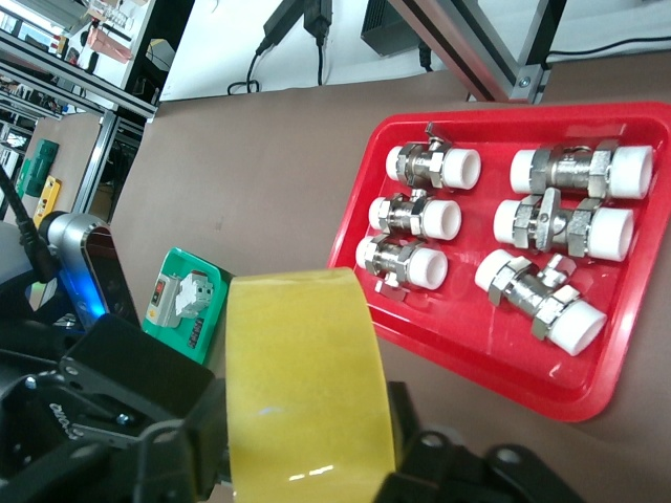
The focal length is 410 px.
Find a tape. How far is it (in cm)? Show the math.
Location: (304, 377)
Edge pixels: (227, 393), (386, 383)
Span in pixels = √((386 - 227)² + (393 - 383)²) = 159 px
Physical span ≈ 5.0 cm
Distance = focal length · physical span / span in pixels = 410 · 5.0 / 159 = 12.9 cm
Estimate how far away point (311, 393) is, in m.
0.127
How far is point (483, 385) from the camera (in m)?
0.364
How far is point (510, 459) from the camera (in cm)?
10.2
